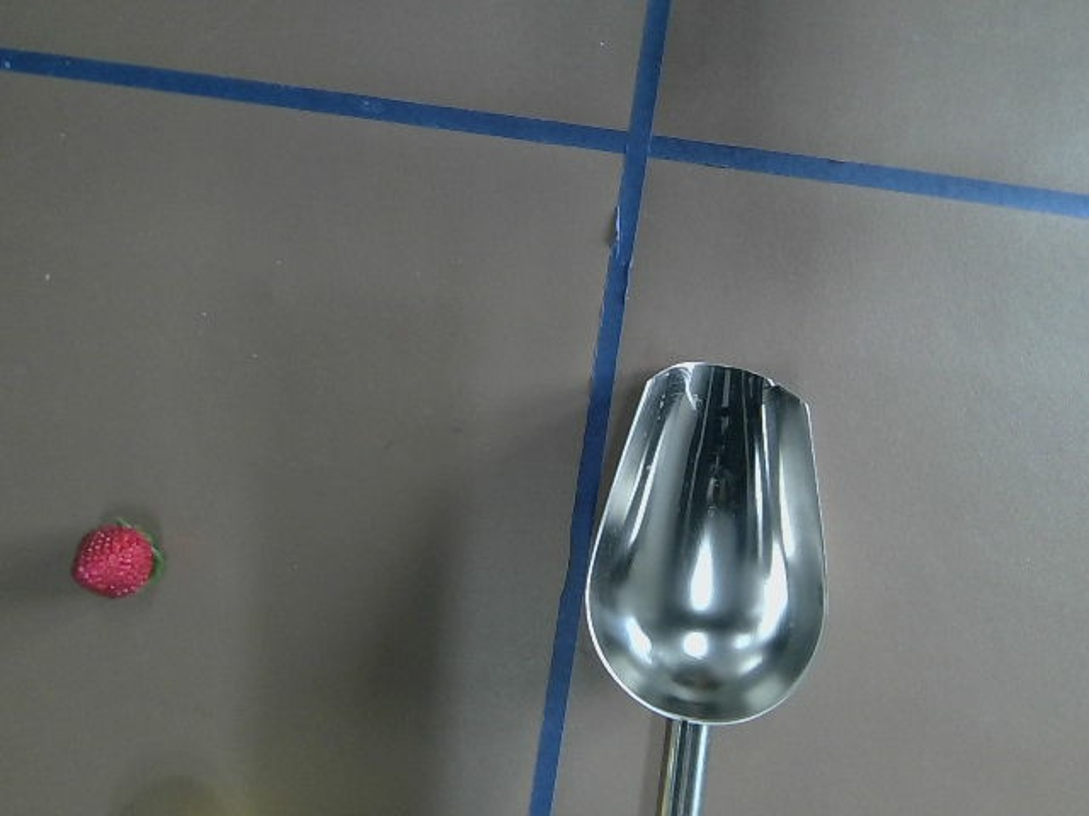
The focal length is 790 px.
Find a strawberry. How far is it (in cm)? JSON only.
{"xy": [118, 561], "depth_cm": 33.6}
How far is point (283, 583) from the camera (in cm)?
35.7
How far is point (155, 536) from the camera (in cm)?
35.7
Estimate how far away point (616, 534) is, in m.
0.34
